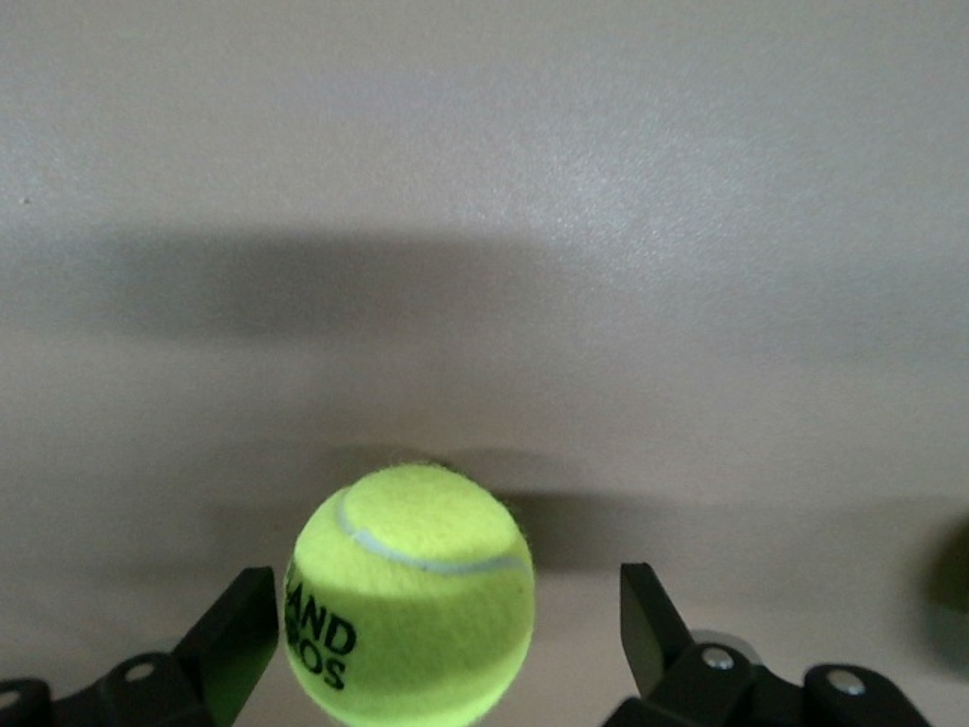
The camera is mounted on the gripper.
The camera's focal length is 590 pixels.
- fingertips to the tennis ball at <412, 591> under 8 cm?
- Yes
